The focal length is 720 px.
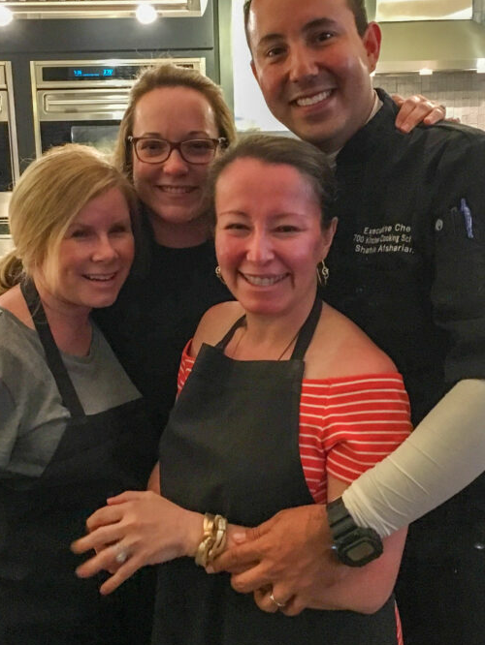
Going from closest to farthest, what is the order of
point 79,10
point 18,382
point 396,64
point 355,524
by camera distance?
1. point 355,524
2. point 18,382
3. point 79,10
4. point 396,64

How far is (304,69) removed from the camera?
112 centimetres

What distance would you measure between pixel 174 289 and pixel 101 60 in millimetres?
2642

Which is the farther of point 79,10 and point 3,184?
point 3,184

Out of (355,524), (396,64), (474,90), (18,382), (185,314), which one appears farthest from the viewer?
(474,90)

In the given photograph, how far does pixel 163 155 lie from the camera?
4.24 feet

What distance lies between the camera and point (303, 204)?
0.98 metres

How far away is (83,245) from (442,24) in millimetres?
3219

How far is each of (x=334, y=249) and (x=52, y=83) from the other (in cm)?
284

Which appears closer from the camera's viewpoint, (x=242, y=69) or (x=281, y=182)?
(x=281, y=182)

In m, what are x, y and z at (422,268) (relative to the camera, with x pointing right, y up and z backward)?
(0.28, 0.08, -1.11)

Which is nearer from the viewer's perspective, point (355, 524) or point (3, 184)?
point (355, 524)

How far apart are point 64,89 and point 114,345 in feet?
8.77

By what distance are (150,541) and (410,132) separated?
742mm

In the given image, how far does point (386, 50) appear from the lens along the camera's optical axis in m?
3.54

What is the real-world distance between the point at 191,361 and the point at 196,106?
1.64 ft

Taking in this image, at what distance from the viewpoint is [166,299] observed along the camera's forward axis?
4.26 ft

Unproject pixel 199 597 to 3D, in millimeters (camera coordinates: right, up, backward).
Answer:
(-62, -391, -1041)

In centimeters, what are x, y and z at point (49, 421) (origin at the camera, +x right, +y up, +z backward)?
(-29, -15, -109)

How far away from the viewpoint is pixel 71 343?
115cm

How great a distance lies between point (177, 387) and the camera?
3.91 feet

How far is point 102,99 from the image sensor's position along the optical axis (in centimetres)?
359

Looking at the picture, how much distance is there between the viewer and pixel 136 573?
1.26 meters
